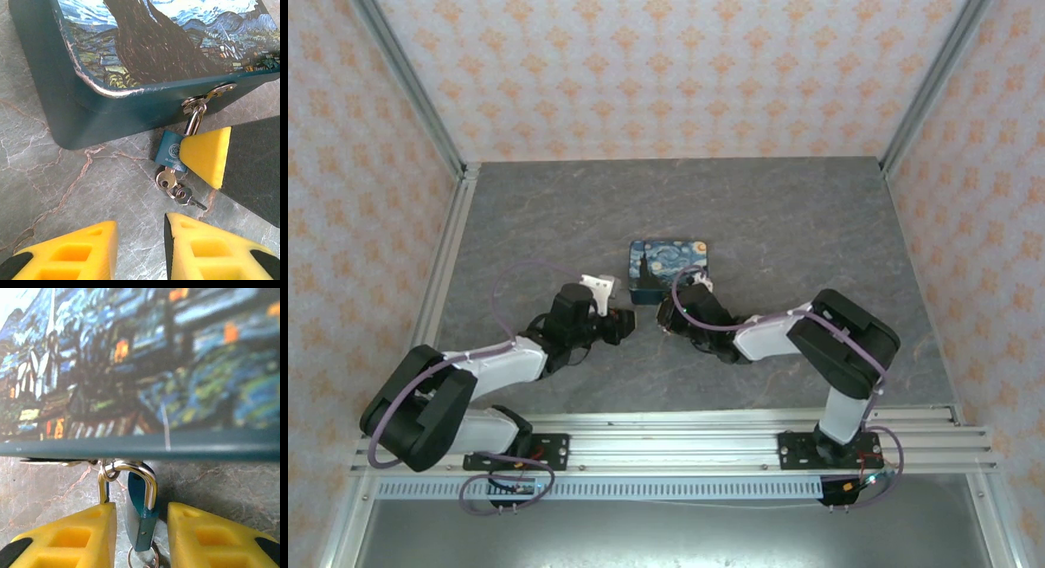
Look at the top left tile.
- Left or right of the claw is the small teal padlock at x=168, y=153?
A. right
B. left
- A. right
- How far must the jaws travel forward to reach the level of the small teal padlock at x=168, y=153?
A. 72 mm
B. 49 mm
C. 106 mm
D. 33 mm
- A. 72 mm
